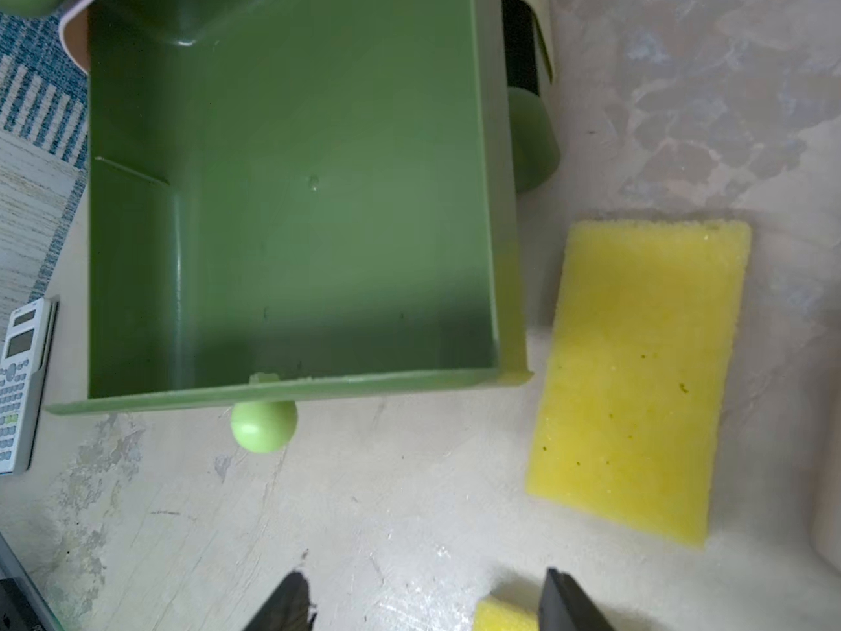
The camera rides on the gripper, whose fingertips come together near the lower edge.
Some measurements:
How far ahead along the tool axis is the yellow sponge at (622, 456) from the TCP? -> Approx. 7.7cm.
Compute the lateral displacement of the yellow sponge at (622, 456) from the center of the fingertips. -> Right 7.6cm.
